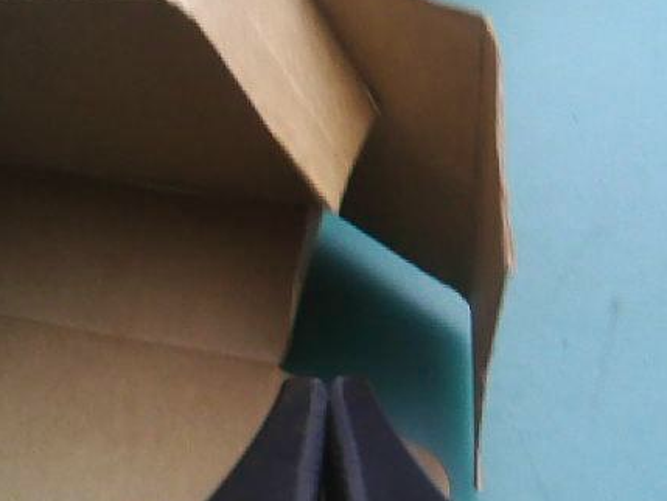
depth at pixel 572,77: 20.8 inches.
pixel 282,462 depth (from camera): 3.6 inches.
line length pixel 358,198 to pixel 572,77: 8.2 inches.
